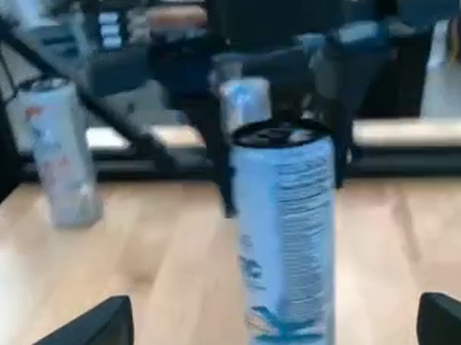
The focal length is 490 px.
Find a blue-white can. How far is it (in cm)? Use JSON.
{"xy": [290, 252], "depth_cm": 25.7}
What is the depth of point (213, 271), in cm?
46.3
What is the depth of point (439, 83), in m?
3.262
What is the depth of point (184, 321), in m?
0.410
